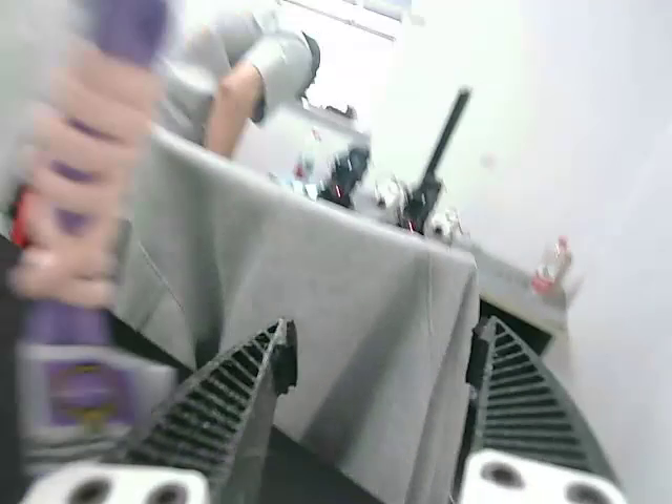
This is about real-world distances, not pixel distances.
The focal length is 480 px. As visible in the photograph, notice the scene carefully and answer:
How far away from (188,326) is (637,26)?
2.183 m

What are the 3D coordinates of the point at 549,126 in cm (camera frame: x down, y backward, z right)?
(-53.0, -210.9, 97.5)

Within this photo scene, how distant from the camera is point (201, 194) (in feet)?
1.887

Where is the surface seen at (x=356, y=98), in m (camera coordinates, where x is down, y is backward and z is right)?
(-0.835, -2.676, 0.155)

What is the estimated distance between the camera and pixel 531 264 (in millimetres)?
2144

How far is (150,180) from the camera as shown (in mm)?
575

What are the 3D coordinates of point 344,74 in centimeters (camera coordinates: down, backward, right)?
(-98.3, -271.0, 9.2)

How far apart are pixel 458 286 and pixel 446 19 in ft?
7.111

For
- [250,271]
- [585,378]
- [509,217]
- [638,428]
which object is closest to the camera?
[250,271]

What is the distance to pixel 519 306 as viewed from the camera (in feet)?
5.352

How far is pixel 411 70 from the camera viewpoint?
8.140 feet

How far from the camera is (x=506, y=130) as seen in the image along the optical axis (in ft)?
7.242

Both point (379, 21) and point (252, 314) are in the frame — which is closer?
point (252, 314)

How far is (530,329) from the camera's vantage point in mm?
1757

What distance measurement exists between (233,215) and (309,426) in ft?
0.932

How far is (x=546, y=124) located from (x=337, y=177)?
1.193 metres

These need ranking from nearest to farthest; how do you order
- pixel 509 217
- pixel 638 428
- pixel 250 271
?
1. pixel 250 271
2. pixel 638 428
3. pixel 509 217

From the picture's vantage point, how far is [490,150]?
2239mm

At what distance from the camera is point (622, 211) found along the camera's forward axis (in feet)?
6.403

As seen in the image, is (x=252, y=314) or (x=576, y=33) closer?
(x=252, y=314)

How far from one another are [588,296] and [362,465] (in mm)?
1648

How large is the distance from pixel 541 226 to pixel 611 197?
0.291 metres
